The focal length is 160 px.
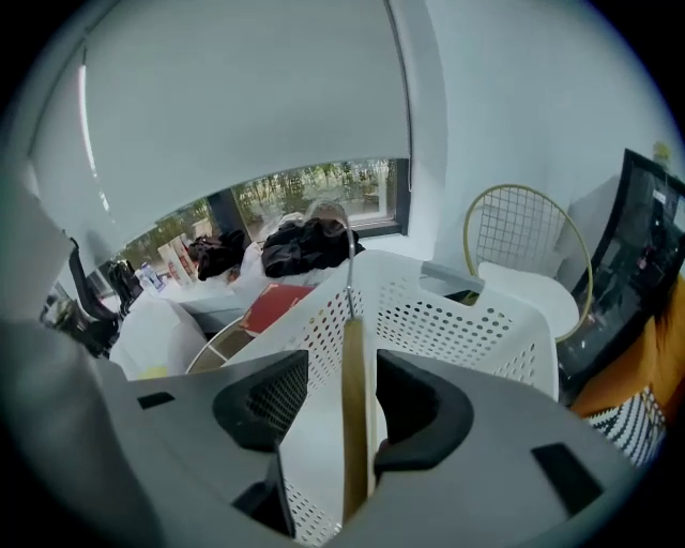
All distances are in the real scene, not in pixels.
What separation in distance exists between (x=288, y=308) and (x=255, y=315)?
0.297ft

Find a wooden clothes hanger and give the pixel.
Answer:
(352, 416)

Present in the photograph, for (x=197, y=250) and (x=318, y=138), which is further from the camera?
(x=197, y=250)

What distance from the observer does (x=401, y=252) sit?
727 millimetres

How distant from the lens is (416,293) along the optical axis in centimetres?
22.1

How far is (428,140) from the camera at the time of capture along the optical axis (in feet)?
1.519

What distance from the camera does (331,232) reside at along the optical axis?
2.108 ft

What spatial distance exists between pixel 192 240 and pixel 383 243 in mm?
1321

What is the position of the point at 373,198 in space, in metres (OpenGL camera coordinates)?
(0.199, 0.458, -0.961)

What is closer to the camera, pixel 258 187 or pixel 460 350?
pixel 460 350

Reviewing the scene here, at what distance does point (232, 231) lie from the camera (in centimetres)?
68.0

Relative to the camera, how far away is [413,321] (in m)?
0.247

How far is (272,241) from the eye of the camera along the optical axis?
66.3cm

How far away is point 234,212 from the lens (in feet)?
2.332

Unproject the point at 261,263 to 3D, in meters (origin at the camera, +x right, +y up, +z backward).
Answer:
(-0.322, 0.029, -0.614)

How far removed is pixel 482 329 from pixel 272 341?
262 mm

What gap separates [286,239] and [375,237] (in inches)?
18.66

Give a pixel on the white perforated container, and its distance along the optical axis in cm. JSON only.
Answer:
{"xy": [471, 322], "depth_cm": 17.9}

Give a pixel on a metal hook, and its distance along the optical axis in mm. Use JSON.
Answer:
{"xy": [348, 268], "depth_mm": 218}
